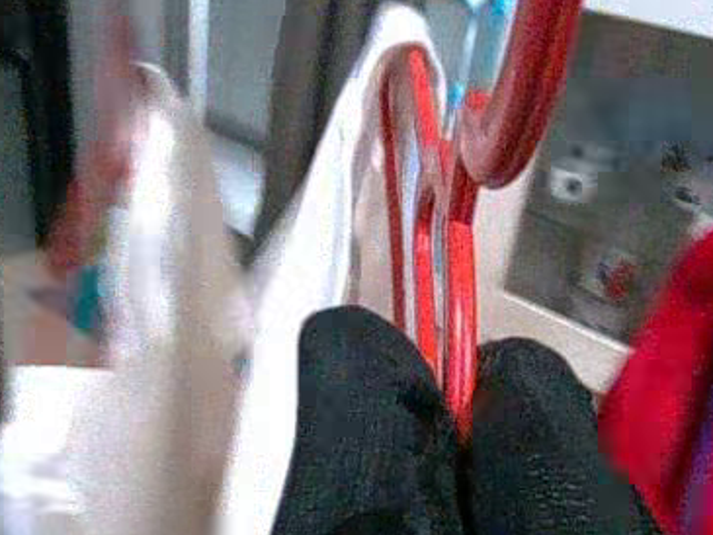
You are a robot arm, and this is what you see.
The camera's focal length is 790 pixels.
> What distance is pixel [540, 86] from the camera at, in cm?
I'd say 7.0 cm.
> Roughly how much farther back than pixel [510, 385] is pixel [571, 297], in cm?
Around 79.1 cm deeper.
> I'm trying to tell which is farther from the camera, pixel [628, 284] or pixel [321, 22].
My answer is pixel [321, 22].
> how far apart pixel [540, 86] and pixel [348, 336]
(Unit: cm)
Roughly 3.1 cm.
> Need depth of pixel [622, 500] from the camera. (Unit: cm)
6.4 cm or so.
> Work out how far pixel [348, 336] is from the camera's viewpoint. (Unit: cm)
The depth is 8.2 cm.
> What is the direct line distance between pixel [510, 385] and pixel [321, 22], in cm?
approx 116.8 cm
